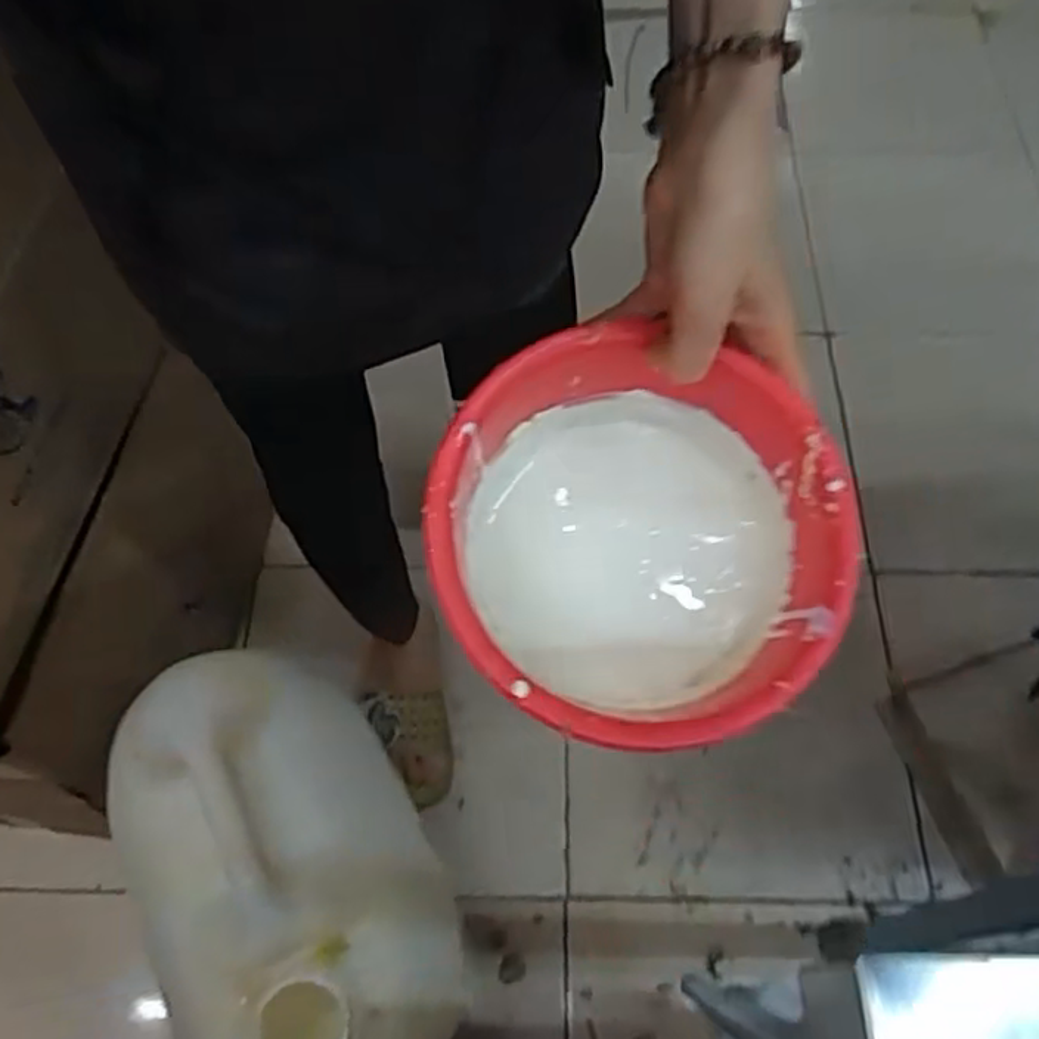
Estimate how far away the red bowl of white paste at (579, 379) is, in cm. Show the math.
Opposite edges: (423, 533), (860, 533)
Actual size ~ 21.5 cm
Size in pixels = 860 - 423 = 437 px
Focal length ~ 920 px
Depth = focal length * actual size / size in pixels = 920 * 21.5 / 437 = 45.3 cm
